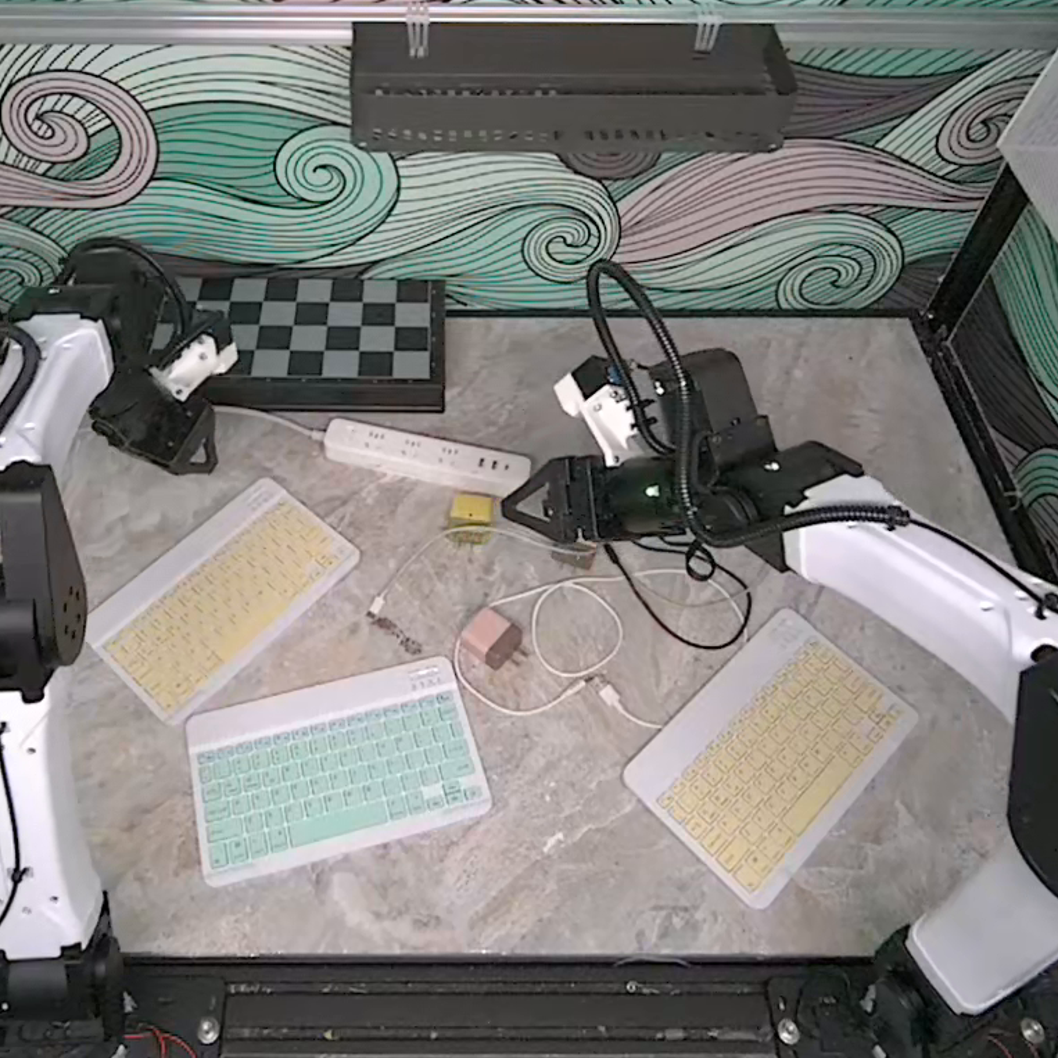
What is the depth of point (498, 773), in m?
0.88
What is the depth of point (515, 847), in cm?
84.0
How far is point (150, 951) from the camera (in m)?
0.79
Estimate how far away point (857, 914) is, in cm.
81.2
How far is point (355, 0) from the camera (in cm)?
97.6
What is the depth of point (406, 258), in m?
1.21
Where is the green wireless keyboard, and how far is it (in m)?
(289, 774), 0.877 m
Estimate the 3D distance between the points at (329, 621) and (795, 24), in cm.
72.7
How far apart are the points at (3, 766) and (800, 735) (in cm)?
65.9
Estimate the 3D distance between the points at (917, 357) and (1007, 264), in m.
0.14
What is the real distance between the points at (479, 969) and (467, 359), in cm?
64.8
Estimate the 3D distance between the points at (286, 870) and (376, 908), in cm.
8.0
